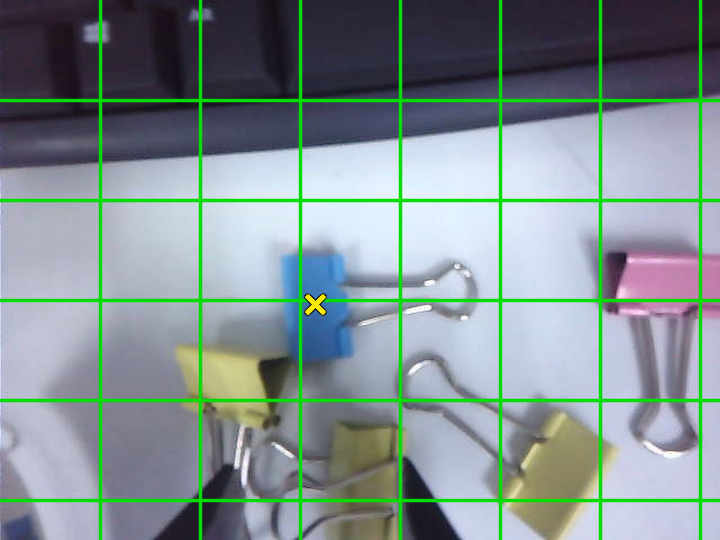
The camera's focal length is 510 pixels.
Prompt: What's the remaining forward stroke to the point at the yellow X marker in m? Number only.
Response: 0.04

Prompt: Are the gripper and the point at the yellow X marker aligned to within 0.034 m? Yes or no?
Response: Yes

